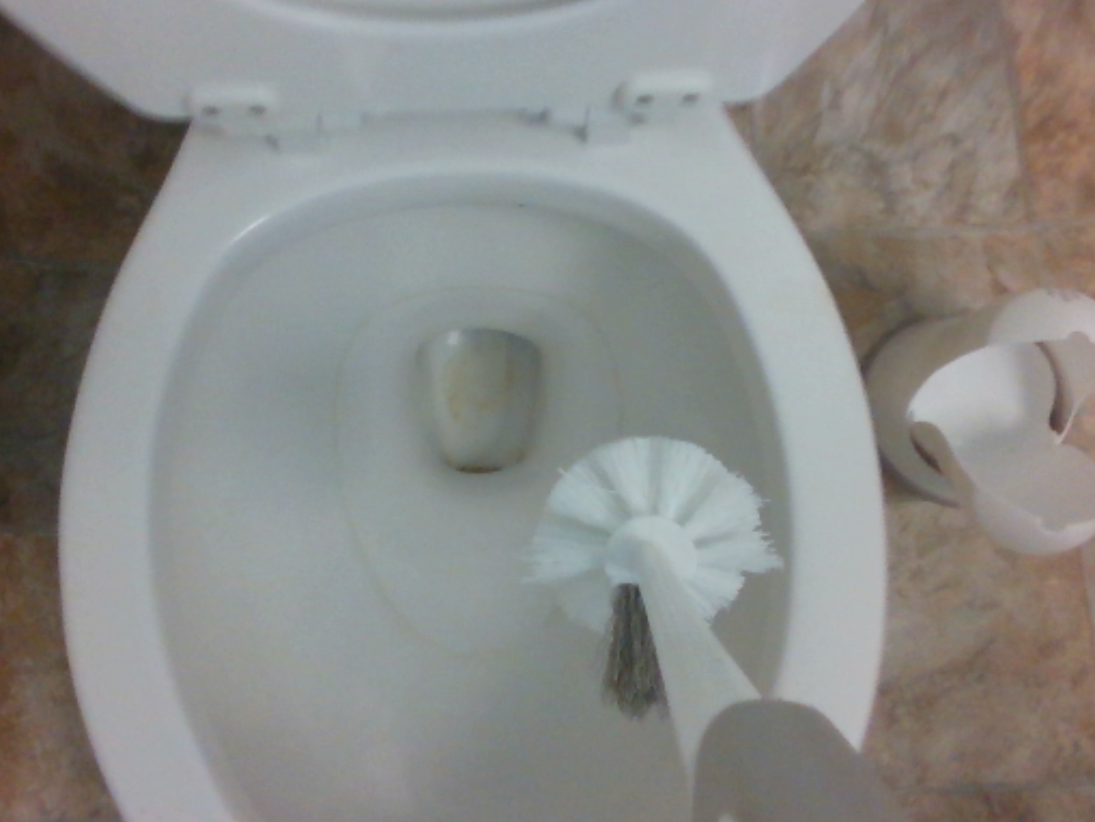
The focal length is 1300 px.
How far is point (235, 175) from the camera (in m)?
0.602
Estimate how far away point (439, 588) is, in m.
0.739
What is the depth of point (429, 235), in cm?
68.4
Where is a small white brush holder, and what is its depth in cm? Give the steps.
Position in the image: (975, 394)
Endpoints: (978, 520), (1006, 298)
Size in the image = √((1006 - 978)² + (520 - 298)²) = 224 px
Physical size ≈ 13.6 cm
Depth = focal length × physical size / size in the image = 1300 × 13.6 / 224 = 78.9 cm
